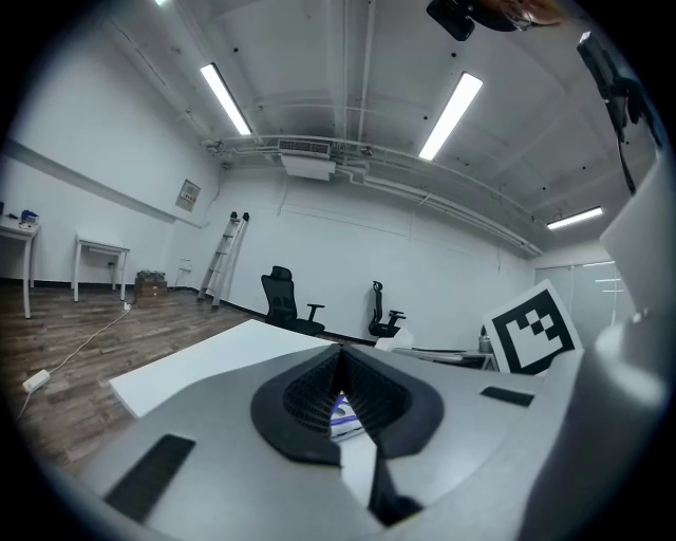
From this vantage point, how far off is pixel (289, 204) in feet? Roughly 9.7 feet.
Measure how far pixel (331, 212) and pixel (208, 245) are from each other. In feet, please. Around 8.9 feet.
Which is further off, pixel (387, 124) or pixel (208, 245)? The more distant is pixel (208, 245).
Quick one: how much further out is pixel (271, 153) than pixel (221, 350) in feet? Pixel (271, 153) is farther by 7.3 feet.
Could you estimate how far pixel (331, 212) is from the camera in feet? 9.6 feet from the camera.
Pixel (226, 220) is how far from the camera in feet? Around 9.6 feet.
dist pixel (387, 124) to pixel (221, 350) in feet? ~10.6 feet
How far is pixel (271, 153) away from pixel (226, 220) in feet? Somewhere around 5.5 feet.
